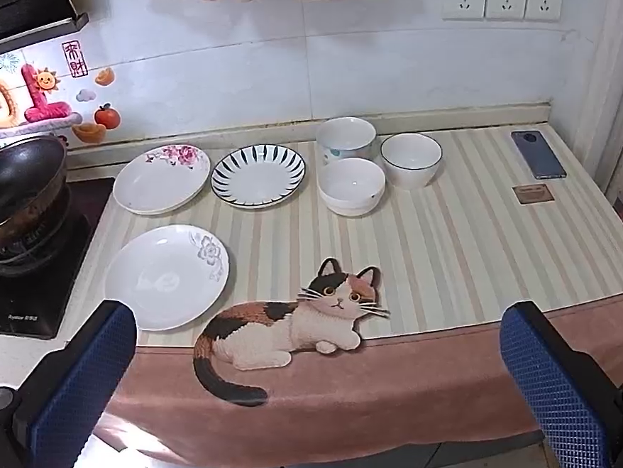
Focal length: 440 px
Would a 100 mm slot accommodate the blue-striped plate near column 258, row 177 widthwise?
nope

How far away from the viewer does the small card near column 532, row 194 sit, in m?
Close to 0.778 m.

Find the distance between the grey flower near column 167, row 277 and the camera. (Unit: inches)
Depth: 27.5 in.

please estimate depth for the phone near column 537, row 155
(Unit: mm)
Its depth is about 861 mm.

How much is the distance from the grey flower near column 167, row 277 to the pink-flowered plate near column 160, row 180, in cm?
Estimated: 27.7 cm.

